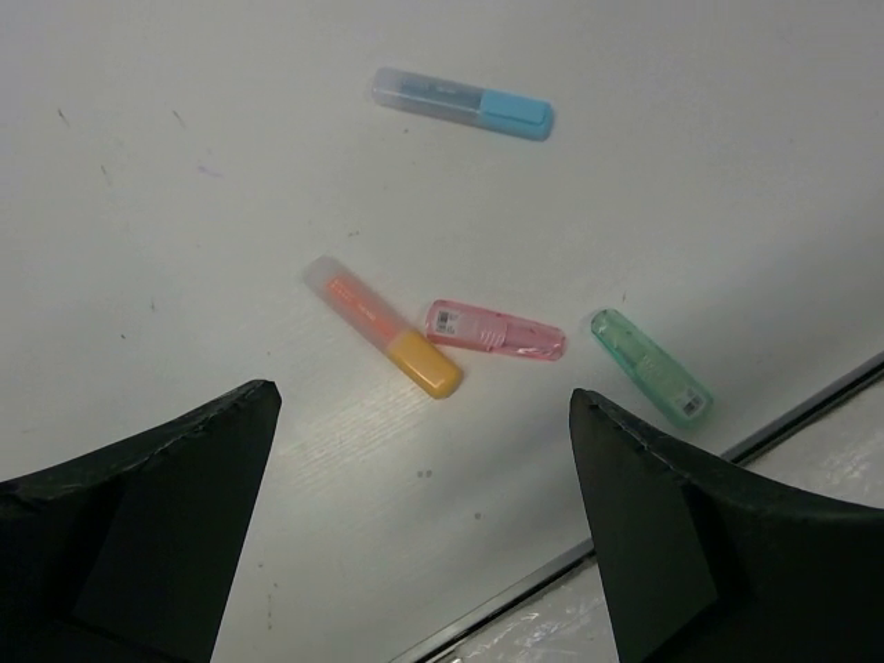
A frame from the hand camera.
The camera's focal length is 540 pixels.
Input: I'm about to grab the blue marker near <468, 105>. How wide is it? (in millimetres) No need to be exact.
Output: about 24mm
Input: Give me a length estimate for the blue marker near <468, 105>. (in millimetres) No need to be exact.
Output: about 120mm
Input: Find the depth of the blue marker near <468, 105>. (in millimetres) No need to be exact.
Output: about 345mm
